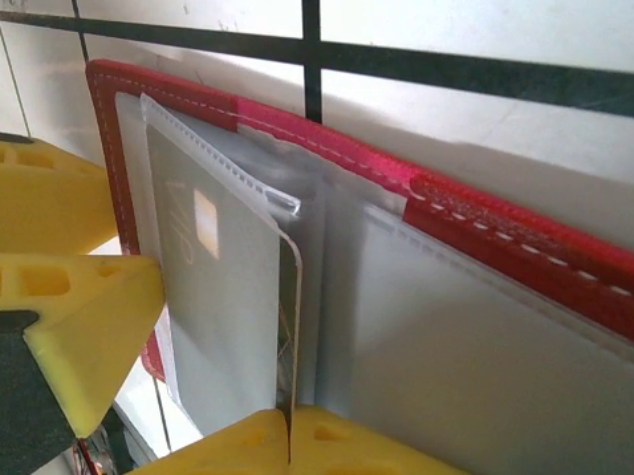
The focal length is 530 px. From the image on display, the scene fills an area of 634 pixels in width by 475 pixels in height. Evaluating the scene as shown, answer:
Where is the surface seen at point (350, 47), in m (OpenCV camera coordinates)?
(0.005, -0.026, 0.073)

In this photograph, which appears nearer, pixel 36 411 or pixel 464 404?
pixel 464 404

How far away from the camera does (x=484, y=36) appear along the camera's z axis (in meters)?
0.059

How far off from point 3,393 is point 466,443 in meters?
0.084

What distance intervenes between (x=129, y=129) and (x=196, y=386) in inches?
2.67

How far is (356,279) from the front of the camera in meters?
0.084

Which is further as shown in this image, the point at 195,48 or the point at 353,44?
the point at 195,48

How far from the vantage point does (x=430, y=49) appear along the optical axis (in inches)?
2.53

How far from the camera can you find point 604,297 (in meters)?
0.056

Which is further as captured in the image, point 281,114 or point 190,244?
point 190,244

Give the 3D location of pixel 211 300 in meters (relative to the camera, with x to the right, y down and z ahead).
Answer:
(-0.023, 0.013, 0.110)

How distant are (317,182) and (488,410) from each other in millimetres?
40

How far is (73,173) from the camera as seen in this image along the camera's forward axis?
146mm

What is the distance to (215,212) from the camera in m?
0.096

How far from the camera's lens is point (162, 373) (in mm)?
161

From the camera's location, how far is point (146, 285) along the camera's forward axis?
0.123m

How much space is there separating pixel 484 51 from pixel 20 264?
0.097 metres

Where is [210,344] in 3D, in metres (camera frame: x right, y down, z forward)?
(-0.025, 0.025, 0.119)

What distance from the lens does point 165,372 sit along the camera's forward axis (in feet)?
0.510
